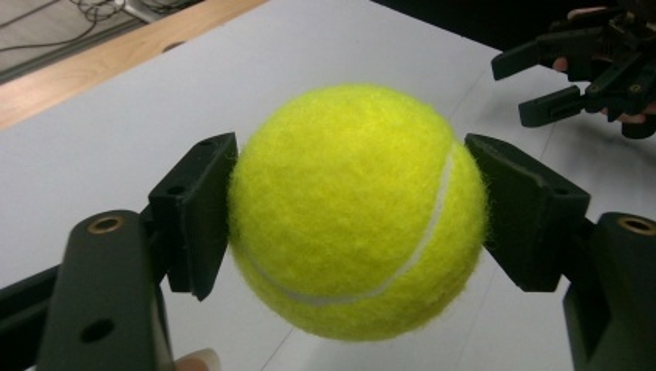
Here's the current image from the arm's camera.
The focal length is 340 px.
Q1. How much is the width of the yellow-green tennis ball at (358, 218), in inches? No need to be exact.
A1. 3

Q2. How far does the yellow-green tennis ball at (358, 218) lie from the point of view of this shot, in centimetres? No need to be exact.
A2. 7

